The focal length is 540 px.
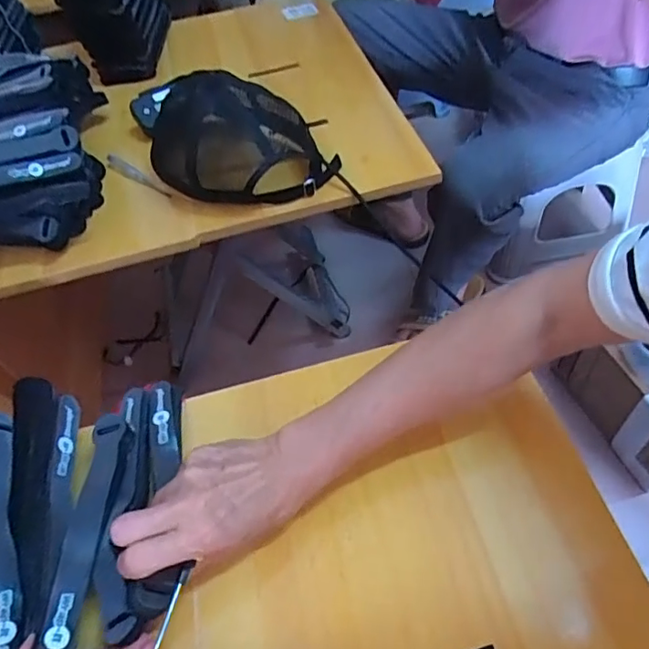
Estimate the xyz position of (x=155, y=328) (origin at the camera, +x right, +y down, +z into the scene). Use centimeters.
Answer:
(-35.7, 0.7, 118.9)

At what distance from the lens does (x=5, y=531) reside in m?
0.397

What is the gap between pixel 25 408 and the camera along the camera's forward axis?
1.463 feet

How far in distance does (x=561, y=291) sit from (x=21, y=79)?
2.208 ft

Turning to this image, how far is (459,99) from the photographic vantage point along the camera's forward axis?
40.91 inches

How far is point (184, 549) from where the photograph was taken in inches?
13.31

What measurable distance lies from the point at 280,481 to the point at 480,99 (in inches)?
36.06

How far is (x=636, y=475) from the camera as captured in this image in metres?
0.864

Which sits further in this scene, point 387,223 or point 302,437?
point 387,223

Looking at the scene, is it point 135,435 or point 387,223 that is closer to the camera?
point 135,435

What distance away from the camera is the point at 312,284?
119.2 cm

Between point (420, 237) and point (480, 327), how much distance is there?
97.4 cm

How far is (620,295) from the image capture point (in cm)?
29.1

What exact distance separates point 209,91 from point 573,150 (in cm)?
51.2

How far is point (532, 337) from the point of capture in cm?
34.8

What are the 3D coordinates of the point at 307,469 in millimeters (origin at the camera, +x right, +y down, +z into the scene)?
(-11, 98, 365)

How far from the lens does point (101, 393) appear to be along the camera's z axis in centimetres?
116.0

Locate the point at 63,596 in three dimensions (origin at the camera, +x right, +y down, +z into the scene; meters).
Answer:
(-0.159, 0.167, 0.346)

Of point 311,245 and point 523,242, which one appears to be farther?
point 311,245

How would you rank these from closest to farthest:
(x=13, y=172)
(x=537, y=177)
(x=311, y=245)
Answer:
1. (x=13, y=172)
2. (x=537, y=177)
3. (x=311, y=245)

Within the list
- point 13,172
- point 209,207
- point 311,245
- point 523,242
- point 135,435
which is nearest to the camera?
point 135,435

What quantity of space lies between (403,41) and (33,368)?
944mm

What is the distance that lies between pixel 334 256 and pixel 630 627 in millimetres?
1014
